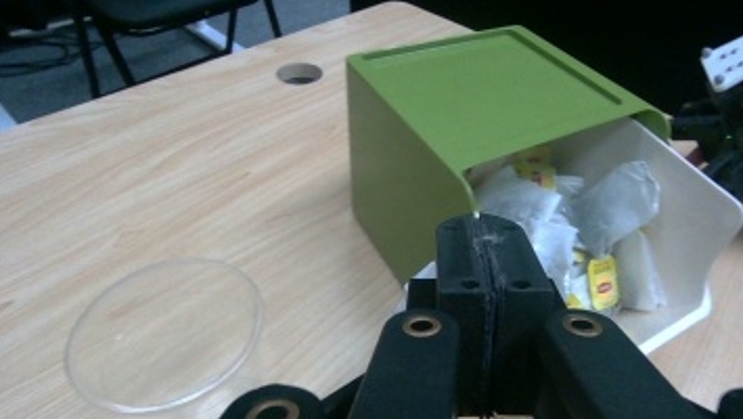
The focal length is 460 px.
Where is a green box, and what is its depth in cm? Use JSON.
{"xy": [461, 99], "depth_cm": 25.4}
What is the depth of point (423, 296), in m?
0.094
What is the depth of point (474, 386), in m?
0.085
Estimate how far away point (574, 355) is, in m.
0.068
